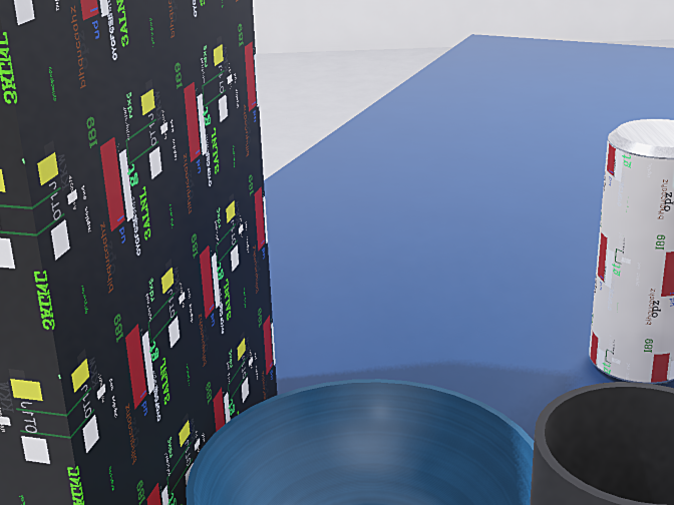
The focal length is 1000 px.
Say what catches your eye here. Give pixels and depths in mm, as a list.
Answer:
- can (651,248): 497 mm

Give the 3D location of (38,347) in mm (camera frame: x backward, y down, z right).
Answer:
(-302, 28, -89)

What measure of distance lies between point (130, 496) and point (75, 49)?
6.32 inches

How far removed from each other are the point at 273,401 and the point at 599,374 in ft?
0.639

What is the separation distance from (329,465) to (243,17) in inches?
8.02

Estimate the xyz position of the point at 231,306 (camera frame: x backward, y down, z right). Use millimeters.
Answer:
(-448, 24, -47)

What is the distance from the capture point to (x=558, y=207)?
0.764 metres

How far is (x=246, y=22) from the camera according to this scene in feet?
1.437

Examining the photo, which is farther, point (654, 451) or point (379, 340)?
point (379, 340)

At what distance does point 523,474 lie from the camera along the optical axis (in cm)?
41.6

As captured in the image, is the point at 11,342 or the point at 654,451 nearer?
the point at 11,342

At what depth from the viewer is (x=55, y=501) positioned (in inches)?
12.87

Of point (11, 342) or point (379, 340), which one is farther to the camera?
point (379, 340)

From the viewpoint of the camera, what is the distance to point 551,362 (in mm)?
559

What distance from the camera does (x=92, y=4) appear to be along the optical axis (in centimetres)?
30.6

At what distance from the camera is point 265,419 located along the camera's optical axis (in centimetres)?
45.1

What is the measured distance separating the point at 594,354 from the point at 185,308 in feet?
0.825

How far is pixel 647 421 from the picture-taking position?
335mm
